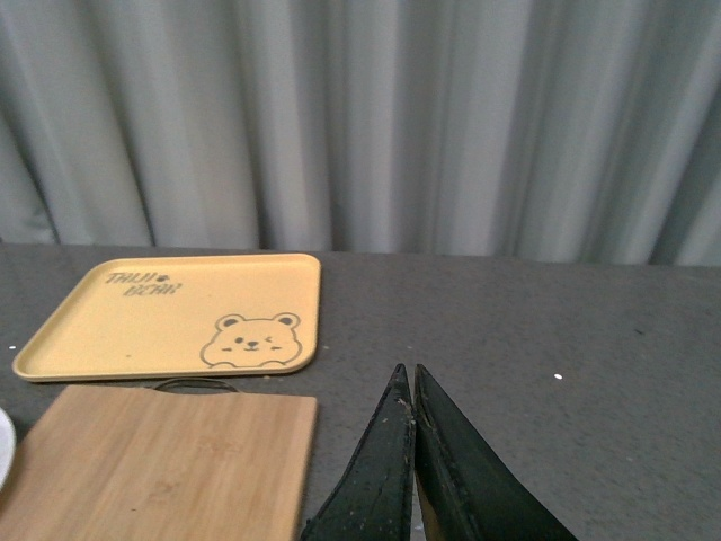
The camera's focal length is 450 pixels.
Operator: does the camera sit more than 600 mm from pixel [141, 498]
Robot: no
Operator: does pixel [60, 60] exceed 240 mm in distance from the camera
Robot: yes
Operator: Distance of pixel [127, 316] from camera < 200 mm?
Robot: no
